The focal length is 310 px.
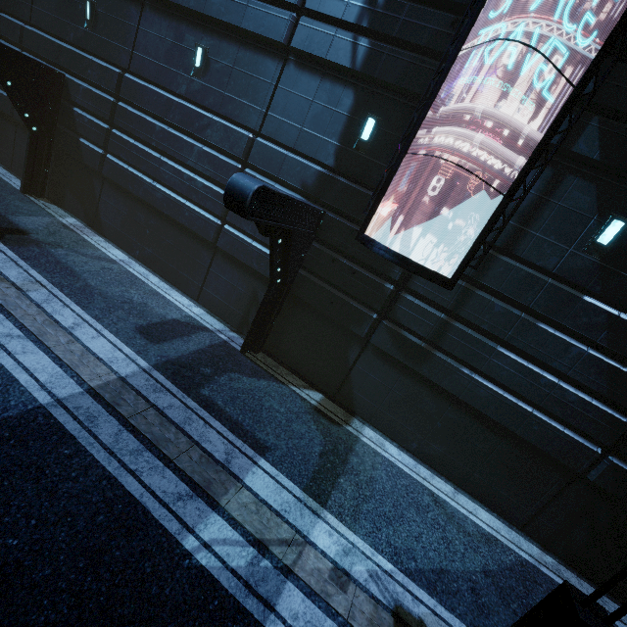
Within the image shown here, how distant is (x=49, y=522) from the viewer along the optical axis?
4160 mm

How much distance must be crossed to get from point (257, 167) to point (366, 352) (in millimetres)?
6488

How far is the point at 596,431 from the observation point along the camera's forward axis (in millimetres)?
7215

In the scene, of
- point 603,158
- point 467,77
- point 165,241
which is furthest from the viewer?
point 165,241

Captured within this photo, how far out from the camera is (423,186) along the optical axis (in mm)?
8031

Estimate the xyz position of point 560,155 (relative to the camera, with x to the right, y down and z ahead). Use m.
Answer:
(5.42, -3.47, 6.87)

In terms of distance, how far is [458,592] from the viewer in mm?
5984

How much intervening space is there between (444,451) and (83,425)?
8.61m

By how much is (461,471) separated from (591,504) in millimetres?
2866

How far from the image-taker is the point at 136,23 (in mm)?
10672

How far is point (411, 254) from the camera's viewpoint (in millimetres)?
8375

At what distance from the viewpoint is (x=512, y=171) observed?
7270mm

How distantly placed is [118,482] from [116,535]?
811 millimetres

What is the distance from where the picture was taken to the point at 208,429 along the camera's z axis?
263 inches

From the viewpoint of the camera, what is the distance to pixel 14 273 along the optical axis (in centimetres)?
829

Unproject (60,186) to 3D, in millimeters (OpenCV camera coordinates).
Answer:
(-10830, -5425, 13406)

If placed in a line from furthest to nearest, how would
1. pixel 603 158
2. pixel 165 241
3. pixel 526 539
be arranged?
pixel 165 241 > pixel 526 539 > pixel 603 158

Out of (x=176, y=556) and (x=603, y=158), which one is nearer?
(x=176, y=556)

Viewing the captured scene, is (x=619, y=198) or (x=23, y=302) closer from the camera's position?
(x=619, y=198)

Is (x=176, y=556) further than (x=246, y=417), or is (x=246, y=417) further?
(x=246, y=417)

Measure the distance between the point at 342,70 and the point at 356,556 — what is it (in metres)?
11.1

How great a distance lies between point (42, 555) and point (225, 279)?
319 inches

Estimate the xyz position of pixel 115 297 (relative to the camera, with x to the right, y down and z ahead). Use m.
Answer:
(-5.97, -0.49, 9.43)
